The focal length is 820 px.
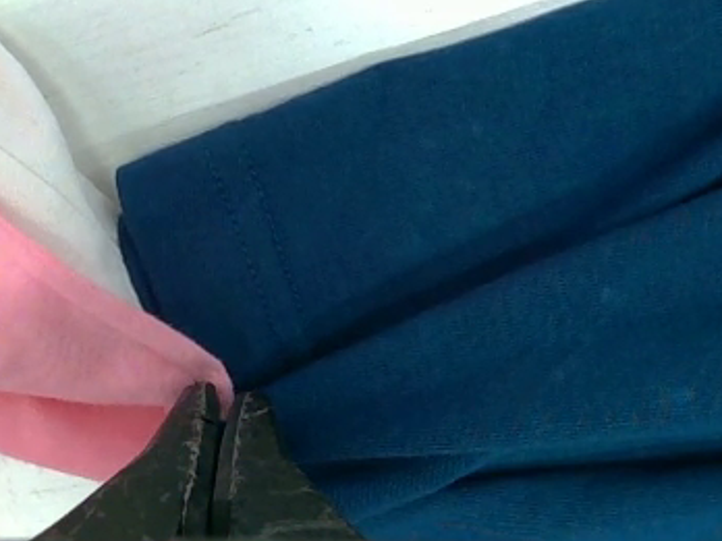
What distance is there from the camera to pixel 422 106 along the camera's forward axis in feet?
0.51

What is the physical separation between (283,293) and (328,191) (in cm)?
2.2

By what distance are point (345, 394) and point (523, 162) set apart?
5.6cm

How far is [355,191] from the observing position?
0.16 meters

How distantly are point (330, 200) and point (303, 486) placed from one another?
76 mm

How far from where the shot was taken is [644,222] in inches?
6.16

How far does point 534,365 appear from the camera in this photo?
160 mm

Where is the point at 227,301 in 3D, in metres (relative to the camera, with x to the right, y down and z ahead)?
(-0.028, 0.006, 0.165)

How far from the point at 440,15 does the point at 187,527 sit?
0.342 feet

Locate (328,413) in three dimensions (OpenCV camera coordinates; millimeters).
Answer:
(-7, 29, 163)

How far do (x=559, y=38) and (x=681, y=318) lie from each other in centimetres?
5.7

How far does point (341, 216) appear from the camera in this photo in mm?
162

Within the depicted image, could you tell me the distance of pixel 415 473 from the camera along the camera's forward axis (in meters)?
0.17

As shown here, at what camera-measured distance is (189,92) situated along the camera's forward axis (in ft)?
0.52

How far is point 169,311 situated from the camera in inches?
6.57

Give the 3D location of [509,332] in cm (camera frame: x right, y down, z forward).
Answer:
(2.8, 1.2, 15.9)

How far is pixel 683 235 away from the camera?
156 mm
